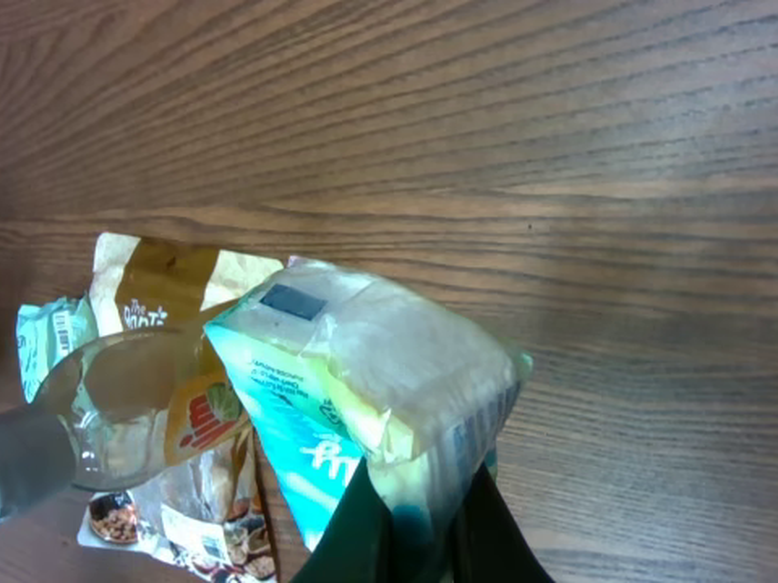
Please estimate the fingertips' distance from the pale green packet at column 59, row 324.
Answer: 366 mm.
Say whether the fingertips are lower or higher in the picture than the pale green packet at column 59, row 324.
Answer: Lower.
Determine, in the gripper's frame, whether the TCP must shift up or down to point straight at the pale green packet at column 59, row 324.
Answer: Down.
